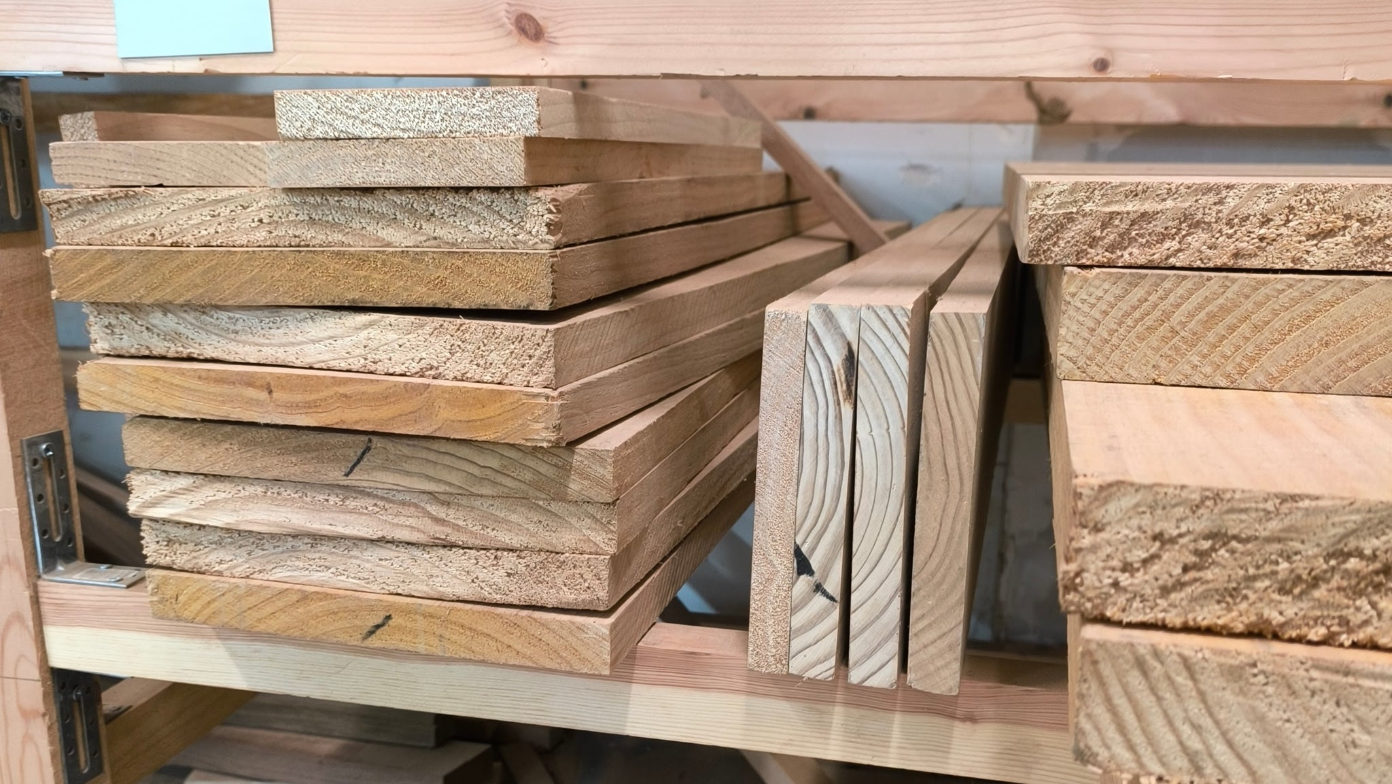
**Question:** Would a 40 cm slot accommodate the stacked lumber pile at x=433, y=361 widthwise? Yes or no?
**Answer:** Yes.

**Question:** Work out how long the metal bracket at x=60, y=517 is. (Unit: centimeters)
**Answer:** 8.4 cm.

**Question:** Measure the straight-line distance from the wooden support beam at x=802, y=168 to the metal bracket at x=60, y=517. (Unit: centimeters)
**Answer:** 54.1 cm.

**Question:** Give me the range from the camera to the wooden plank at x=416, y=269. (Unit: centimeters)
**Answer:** 53.8 cm.

